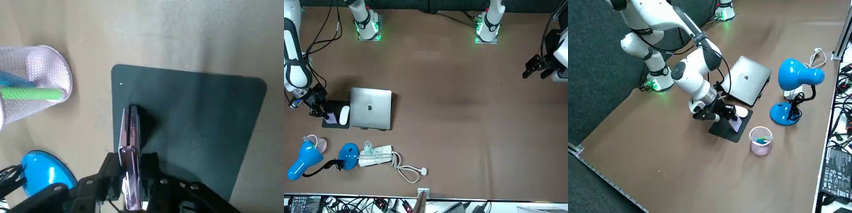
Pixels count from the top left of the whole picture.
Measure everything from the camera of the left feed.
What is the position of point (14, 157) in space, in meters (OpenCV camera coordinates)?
(-0.273, 0.104, 0.361)

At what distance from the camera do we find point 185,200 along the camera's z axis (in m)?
0.10

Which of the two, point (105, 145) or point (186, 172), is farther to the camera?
point (105, 145)

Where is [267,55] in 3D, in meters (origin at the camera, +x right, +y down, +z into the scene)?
(0.109, -0.047, 0.150)

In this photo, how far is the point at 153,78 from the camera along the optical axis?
0.19 m

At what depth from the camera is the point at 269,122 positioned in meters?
0.17

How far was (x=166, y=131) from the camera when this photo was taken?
21.1 cm

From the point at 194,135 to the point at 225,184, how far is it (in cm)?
7.5

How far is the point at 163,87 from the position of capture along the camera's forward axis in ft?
0.63

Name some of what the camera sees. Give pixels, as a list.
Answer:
- phone [129, 132]

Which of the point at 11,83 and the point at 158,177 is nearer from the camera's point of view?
the point at 158,177

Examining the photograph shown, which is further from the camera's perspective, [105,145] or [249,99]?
[105,145]

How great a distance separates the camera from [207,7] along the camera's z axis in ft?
0.50

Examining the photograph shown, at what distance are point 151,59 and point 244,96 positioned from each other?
3.98 inches

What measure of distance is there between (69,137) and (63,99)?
0.07 m

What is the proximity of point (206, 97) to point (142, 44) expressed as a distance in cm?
8.9

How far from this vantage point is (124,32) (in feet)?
0.61

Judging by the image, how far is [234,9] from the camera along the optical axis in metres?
0.15
